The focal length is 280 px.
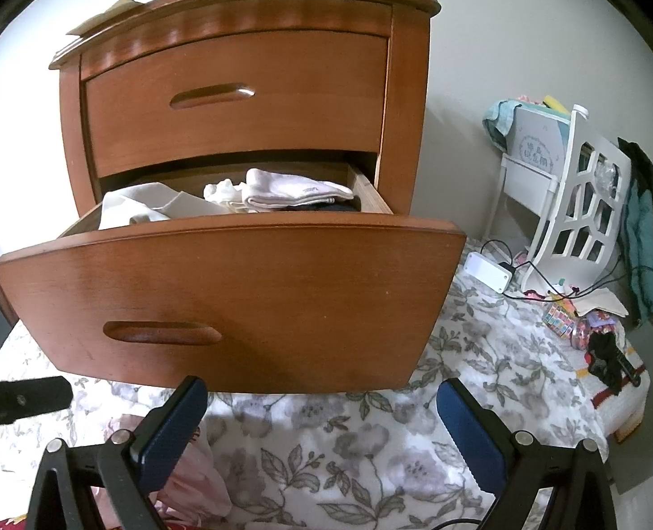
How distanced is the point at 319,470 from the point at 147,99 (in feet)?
1.566

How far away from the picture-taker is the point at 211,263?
135 millimetres

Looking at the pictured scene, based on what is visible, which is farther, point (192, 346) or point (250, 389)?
point (250, 389)

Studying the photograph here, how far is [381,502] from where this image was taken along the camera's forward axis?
0.210 metres

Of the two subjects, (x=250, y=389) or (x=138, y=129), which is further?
(x=138, y=129)

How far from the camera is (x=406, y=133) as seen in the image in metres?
0.287

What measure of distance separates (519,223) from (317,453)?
0.935m

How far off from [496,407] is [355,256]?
35.4cm

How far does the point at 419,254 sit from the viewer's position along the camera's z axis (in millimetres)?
142

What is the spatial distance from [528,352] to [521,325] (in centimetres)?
7.3

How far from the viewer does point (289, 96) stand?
10.29 inches

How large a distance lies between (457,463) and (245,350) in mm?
292

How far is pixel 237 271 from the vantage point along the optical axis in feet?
0.457

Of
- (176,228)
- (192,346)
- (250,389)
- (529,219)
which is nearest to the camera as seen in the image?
(176,228)

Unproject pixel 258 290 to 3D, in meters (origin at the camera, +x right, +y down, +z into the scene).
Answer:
(-0.037, 0.014, 0.147)

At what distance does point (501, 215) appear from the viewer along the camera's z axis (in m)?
0.759

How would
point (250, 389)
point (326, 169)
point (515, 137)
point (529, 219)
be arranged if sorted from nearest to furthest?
point (250, 389) → point (326, 169) → point (515, 137) → point (529, 219)

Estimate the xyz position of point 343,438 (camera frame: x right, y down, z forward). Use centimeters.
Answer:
(2.1, 20.4, 27.9)

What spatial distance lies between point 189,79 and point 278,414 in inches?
16.46

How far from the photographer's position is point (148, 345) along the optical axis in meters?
0.165

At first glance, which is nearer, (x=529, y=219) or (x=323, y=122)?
(x=323, y=122)

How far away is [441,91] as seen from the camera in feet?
1.857

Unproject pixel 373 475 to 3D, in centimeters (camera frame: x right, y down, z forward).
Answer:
(5.5, 23.3, 23.9)
